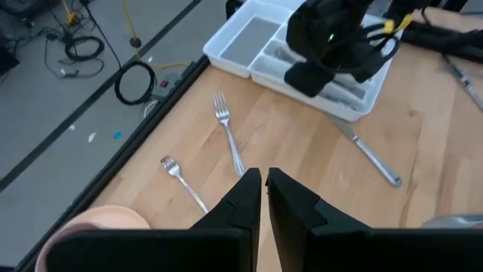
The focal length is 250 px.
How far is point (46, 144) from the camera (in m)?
1.56
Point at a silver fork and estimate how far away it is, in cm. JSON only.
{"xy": [168, 162], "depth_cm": 47.6}
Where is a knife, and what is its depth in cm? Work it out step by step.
Pixel: (395, 180)
Edges: (333, 115), (399, 185)
Size in pixels = √((399 − 333)² + (185 − 115)²) = 96 px
Real size ≈ 17.8 cm
Depth = focal length × real size / size in pixels = 250 × 17.8 / 96 = 46.4 cm
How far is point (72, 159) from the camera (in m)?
1.50
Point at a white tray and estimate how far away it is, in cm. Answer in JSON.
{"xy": [247, 49], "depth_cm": 62.1}
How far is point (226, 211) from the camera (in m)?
0.07
